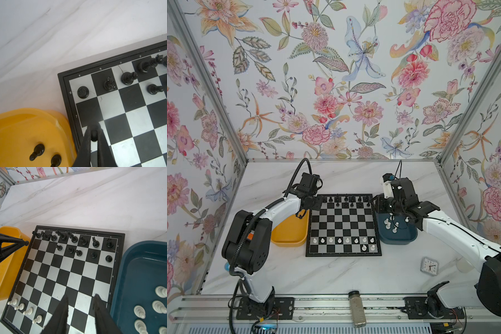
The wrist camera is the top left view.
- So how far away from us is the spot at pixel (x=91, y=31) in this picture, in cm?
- about 18.0 centimeters
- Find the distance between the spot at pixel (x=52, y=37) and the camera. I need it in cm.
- about 18.6 centimeters
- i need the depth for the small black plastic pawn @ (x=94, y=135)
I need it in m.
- about 0.089 meters
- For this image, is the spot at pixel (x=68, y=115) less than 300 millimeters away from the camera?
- yes
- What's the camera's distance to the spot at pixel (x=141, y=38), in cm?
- about 17.0 centimeters
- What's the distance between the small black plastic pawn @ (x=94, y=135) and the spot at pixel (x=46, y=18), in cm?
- about 21.0 centimeters
